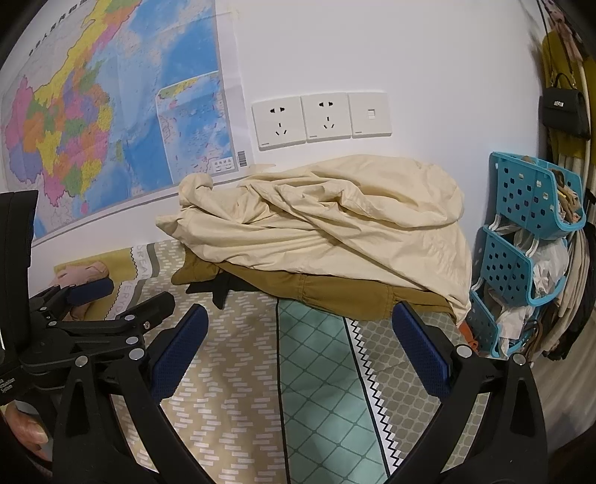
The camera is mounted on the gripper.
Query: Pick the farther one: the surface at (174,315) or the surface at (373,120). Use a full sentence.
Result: Ranking the surface at (174,315) and the surface at (373,120) by depth, the farther comes out as the surface at (373,120).
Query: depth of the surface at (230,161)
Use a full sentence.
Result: The z-distance from the camera to the surface at (230,161) is 38.8 cm.
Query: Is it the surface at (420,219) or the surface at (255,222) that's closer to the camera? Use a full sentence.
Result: Of the surface at (255,222) and the surface at (420,219), the one nearer the lens is the surface at (420,219).
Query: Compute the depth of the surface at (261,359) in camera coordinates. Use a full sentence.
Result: Relative to the camera, the surface at (261,359) sits at a depth of 23.8 cm.
